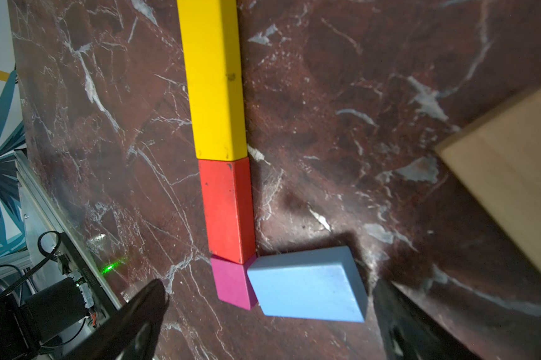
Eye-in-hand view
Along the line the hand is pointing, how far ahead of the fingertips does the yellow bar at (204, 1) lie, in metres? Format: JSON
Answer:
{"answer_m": 0.064}
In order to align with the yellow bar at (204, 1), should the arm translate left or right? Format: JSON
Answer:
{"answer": "left"}
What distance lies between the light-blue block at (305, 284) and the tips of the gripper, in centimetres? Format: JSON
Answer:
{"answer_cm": 2.4}
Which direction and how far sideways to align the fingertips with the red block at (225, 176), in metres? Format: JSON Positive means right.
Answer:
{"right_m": -0.025}
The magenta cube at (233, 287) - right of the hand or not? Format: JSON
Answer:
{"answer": false}
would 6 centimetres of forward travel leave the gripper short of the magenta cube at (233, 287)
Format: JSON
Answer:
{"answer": false}
